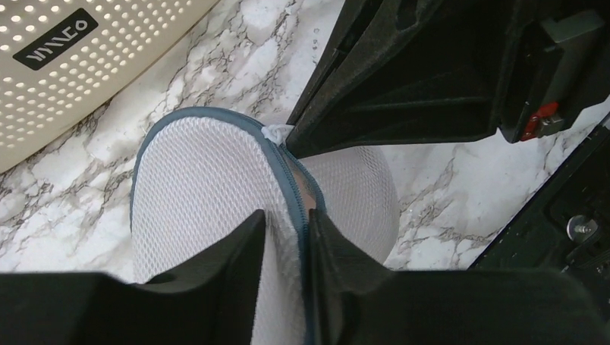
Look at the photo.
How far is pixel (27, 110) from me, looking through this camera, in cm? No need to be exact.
I'd estimate 27 cm.
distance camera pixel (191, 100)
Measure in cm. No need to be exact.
Pixel (191, 100) sits about 33 cm away.
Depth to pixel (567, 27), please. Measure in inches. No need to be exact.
Close to 3 in.
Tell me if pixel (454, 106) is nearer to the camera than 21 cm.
Yes
